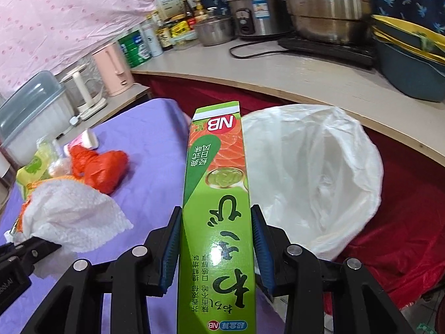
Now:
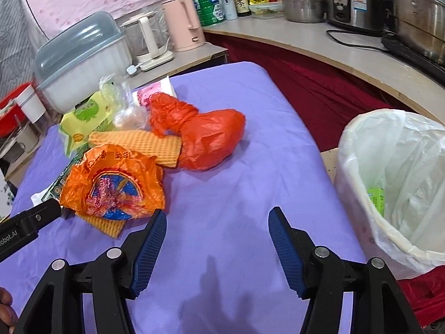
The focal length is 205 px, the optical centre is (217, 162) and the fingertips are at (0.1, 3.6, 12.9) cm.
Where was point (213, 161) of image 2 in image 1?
[104, 191]
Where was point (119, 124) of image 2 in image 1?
[52, 173]
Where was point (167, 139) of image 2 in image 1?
[82, 179]
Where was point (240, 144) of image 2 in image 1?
[128, 174]
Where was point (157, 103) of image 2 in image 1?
[73, 153]
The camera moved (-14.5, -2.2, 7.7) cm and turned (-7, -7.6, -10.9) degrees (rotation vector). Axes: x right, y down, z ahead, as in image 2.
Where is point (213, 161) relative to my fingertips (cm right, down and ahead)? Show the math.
Match in image 1: (104, 191)
Lens distortion: too large to triangulate
Depth by eye ≈ 24.7 cm
Right of the camera = (x − centre x) × depth / focal length = (213 − 217) × 24.7 / 205 = -0.5 cm
Down from the camera = (y − centre y) × depth / focal length = (161 − 162) × 24.7 / 205 = -0.1 cm
Offset = (right, down, depth) − fingertips = (-0.5, -0.1, 24.7) − (0.1, 3.6, 12.9) = (-0.6, -3.7, 11.8) cm
Between the fingers? no
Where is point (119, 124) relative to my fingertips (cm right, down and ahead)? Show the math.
Match in image 1: (52, 173)
Lens distortion: too large to triangulate
Depth by eye ≈ 28.7 cm
Right of the camera ≈ -15.2 cm
Down from the camera ≈ -5.8 cm
Offset = (right, down, depth) − fingertips = (-15.2, -5.8, 28.7) − (0.1, 3.6, 12.9) = (-15.3, -9.4, 15.8) cm
Between the fingers? no
